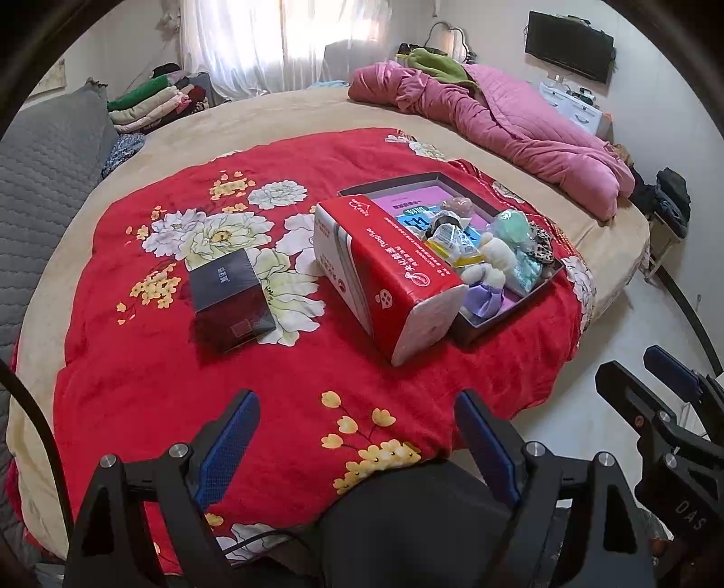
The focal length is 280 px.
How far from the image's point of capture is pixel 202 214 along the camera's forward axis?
43.5 centimetres

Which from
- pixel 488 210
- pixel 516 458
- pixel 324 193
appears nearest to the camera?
pixel 516 458

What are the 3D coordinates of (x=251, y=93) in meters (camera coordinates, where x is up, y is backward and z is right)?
(1.984, -1.745, -0.960)

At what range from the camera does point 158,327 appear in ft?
0.934

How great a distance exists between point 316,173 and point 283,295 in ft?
1.068

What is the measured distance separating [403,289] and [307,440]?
14.9 centimetres

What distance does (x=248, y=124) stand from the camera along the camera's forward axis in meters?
0.812

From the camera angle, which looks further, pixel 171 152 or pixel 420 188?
pixel 171 152

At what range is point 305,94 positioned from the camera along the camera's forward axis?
118.9 centimetres

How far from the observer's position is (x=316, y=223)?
305mm

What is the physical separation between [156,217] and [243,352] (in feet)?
1.339

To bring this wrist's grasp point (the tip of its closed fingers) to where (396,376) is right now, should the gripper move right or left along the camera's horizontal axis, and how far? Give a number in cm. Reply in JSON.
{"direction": "right", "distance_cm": 3.5}

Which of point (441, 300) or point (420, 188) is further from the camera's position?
point (420, 188)

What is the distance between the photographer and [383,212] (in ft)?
0.955

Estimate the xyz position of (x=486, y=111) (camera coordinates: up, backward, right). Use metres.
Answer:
(0.706, -0.689, 0.438)

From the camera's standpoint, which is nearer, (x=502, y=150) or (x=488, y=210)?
(x=488, y=210)

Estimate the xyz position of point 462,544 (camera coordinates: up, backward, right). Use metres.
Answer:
(-0.189, -0.160, 0.085)

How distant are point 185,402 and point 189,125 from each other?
1.415 m

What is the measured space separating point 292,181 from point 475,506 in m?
0.586

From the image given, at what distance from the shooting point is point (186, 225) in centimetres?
41.8

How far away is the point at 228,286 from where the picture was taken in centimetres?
25.5

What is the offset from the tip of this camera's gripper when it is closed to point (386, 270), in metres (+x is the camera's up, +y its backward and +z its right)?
(0.073, -0.100, 0.023)

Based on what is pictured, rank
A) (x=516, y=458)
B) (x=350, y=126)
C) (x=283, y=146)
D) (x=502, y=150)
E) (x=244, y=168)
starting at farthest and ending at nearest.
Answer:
(x=350, y=126)
(x=502, y=150)
(x=283, y=146)
(x=244, y=168)
(x=516, y=458)

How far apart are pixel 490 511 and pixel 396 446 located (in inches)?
4.47

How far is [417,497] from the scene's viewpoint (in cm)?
20.2

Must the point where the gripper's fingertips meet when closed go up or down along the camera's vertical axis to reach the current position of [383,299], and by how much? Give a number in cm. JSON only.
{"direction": "up", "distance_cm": 4.9}

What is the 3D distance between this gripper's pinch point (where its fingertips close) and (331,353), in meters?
0.152
